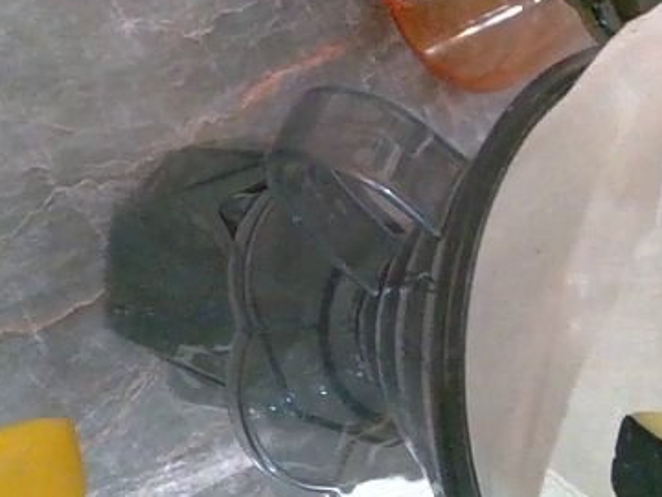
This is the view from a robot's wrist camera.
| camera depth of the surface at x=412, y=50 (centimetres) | 30 |
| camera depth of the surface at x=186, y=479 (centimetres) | 26 |
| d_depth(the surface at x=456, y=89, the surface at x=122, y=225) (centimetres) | 9 |
